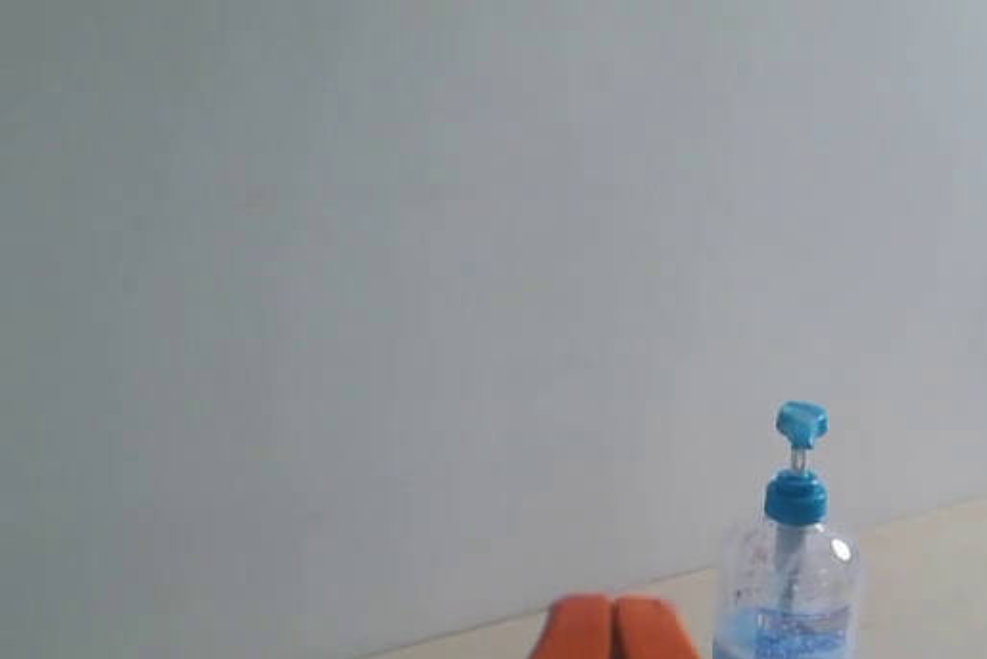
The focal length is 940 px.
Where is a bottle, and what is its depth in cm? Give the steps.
Pixel: (792, 571)
Opposite edges: (720, 588), (856, 602)
Size in pixels = √((856 - 720)² + (602 - 588)²) = 137 px
Actual size ≈ 7.8 cm
Depth = focal length × actual size / size in pixels = 940 × 7.8 / 137 = 53.5 cm
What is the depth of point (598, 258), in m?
0.72
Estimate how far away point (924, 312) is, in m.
0.91
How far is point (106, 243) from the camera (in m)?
0.56
